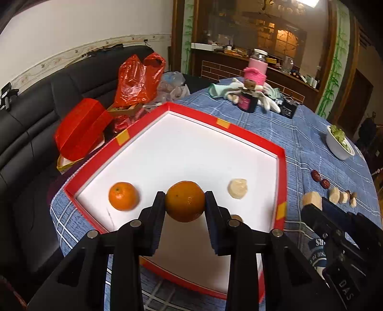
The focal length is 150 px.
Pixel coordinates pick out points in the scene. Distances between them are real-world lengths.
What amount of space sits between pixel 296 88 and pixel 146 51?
130.7 centimetres

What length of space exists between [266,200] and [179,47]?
168.7 centimetres

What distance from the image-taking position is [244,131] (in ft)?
0.861

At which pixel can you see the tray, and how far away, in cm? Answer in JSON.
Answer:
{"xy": [282, 167], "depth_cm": 21.6}

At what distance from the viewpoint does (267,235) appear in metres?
0.068

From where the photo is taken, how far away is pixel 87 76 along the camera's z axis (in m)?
0.728

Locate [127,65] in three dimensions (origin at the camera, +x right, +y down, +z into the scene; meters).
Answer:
(-0.323, -0.524, 0.684)

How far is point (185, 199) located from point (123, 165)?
0.449 ft

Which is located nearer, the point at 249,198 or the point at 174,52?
the point at 249,198

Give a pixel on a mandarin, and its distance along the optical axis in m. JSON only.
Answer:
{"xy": [124, 196], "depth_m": 0.144}

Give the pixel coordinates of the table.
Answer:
[311,143]

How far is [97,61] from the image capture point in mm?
765

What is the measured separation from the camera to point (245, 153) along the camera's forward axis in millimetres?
250

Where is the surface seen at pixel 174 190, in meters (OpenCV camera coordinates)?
(-0.007, 0.026, 0.113)

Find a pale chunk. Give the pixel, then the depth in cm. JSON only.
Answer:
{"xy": [237, 188], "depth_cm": 18.1}

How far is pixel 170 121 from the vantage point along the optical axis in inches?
11.51

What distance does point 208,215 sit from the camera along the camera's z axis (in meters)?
0.098

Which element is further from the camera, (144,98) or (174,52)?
(174,52)

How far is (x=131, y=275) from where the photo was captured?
1.68 inches

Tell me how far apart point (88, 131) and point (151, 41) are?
130.1cm

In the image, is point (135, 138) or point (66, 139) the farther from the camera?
point (66, 139)

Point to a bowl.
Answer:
(339,146)
